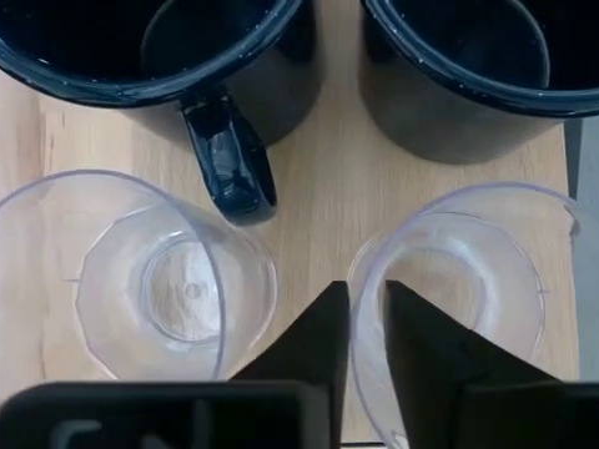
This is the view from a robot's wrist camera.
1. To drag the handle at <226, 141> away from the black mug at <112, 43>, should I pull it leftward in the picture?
No.
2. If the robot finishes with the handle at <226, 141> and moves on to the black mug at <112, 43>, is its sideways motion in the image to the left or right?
Left.
